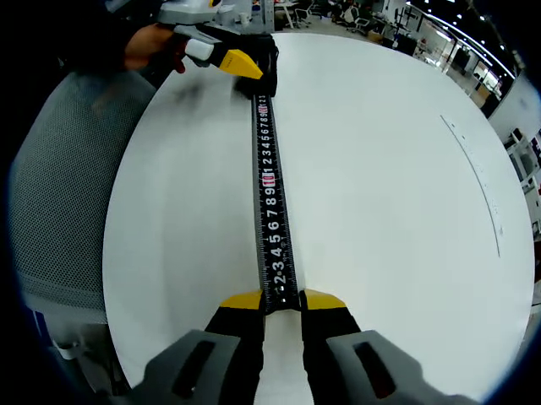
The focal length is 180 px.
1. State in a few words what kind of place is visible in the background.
An indoor office or workspace
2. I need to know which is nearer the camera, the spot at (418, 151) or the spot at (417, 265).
the spot at (417, 265)
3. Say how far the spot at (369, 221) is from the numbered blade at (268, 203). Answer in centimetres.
9.2 cm
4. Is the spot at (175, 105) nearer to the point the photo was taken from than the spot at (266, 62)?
no
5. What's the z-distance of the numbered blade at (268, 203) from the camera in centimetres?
13.4 cm
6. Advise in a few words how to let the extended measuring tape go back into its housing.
Guide it back slowly
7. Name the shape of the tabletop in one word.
Round
